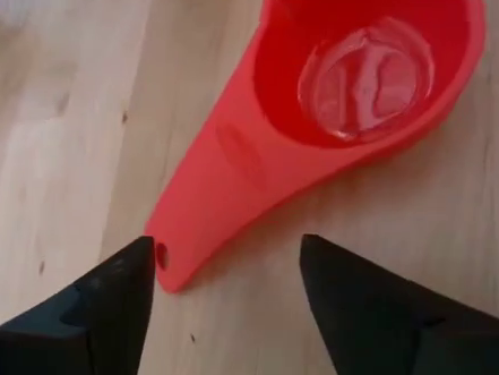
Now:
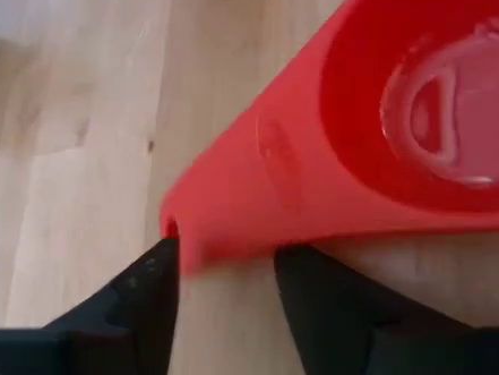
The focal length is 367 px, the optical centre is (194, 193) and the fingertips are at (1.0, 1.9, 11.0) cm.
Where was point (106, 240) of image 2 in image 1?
[78, 200]
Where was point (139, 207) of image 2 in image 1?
[110, 171]
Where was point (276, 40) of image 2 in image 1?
[234, 43]
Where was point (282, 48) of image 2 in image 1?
[238, 50]
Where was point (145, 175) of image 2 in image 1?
[118, 142]
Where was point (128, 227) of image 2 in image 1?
[99, 191]
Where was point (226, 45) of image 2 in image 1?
[195, 42]
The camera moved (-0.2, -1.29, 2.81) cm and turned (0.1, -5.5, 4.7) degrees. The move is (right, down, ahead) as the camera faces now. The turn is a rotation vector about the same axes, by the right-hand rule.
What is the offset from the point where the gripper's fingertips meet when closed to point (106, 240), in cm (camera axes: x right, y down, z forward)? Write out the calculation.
Match in image 1: (78, 200)
Lens distortion: small
Corrected for the turn = (78, 200) rotated by (-0.1, 5.5, -4.7) degrees = (117, 208)
Parallax in y = 208 - 240 = -32 px
Pixels from centre = 208 - 193 = 15 px
Depth = (focal length · move down - pixels from centre · move ahead) / parallax = (367 · (-1.29) - 15 · 2.81) / (-32) = (-473.43 - 42.15) / (-32) = -515.58 / (-32) = 16.1 cm
Right of the camera = (x - centre x) · depth / focal length = (106 - 194) · 16.1 / 367 = -3.9 cm
Down from the camera = (y - centre y) · depth / focal length = (240 - 193) · 16.1 / 367 = 2.1 cm
Offset = (right, down, depth) - fingertips = (-3.9, 2.1, 16.1) - (1.0, 1.9, 11.0) = (-4.9, 0.2, 5.1) cm
If I closed now, would that point be between the fingertips? no
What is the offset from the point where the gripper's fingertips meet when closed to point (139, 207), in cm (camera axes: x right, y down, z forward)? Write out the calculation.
Match in image 1: (110, 171)
Lens distortion: small
Corrected for the turn = (110, 171) rotated by (-0.1, 5.5, -4.7) degrees = (145, 177)
Parallax in y = 177 - 207 = -30 px
Pixels from centre = 177 - 193 = -16 px
Depth = (focal length · move down - pixels from centre · move ahead) / parallax = (367 · (-1.29) - (-16) · 2.81) / (-30) = (-473.43 - (-44.96)) / (-30) = -428.47 / (-30) = 14.3 cm
Right of the camera = (x - centre x) · depth / focal length = (139 - 194) · 14.3 / 367 = -2.1 cm
Down from the camera = (y - centre y) · depth / focal length = (207 - 193) · 14.3 / 367 = 0.5 cm
Offset = (right, down, depth) - fingertips = (-2.1, 0.5, 14.3) - (1.0, 1.9, 11.0) = (-3.1, -1.4, 3.3) cm
If I closed now, would that point be between the fingertips? no
